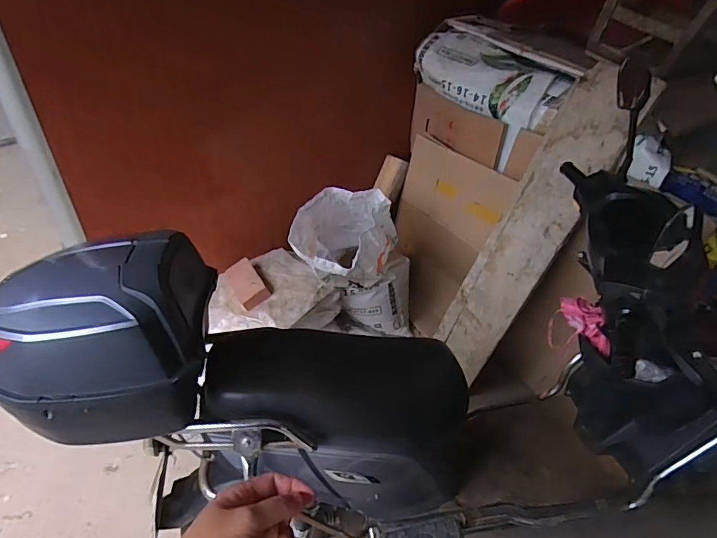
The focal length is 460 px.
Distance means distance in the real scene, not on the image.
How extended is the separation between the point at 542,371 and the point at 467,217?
25.90 inches

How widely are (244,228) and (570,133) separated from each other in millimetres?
1470

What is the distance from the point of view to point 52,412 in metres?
0.670

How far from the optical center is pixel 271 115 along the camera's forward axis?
2.334 m

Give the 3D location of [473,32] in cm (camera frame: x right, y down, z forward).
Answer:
(44.5, -91.9, 176.7)

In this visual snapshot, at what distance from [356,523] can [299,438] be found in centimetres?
42.7

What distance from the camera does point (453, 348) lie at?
5.780 ft

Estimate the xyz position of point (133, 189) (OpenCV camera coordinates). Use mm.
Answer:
(-810, -286, 1638)

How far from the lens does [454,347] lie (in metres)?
1.763

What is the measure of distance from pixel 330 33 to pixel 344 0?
0.610 ft

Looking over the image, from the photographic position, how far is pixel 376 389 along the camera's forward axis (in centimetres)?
111.3

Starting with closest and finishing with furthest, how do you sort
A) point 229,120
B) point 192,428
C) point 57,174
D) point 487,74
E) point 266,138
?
point 192,428 → point 57,174 → point 487,74 → point 229,120 → point 266,138

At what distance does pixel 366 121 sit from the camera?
8.802 feet

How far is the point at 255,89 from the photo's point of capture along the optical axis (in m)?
2.212

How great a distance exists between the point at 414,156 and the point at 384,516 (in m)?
1.338

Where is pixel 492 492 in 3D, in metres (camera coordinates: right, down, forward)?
(0.335, 0.559, 1.138)

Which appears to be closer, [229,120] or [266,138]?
[229,120]

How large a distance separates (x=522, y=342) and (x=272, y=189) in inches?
55.80

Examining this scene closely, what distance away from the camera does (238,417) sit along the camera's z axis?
84.8 centimetres

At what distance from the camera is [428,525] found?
106.1 centimetres

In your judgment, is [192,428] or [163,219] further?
[163,219]

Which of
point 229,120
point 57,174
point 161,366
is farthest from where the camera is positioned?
point 229,120

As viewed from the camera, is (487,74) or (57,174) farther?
(487,74)
